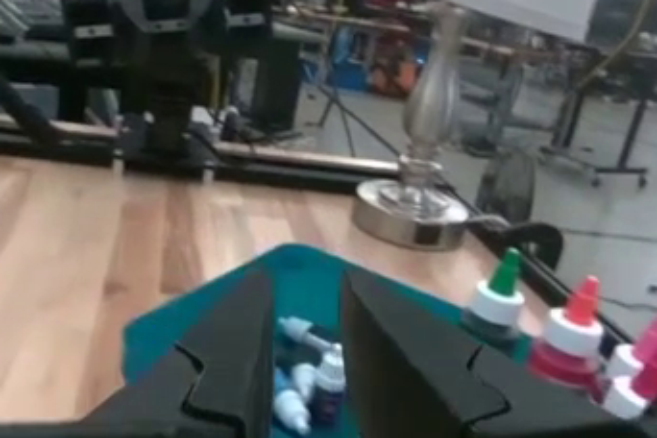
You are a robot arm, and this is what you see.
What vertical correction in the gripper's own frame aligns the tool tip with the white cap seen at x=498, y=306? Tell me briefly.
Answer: Go 129 millimeters down.
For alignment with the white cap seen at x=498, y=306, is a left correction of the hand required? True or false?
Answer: False.
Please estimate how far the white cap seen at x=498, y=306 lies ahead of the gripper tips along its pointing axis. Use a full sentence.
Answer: Moving straight along its axis, the tool tip reaches the level of the white cap seen at x=498, y=306 after 204 millimeters.
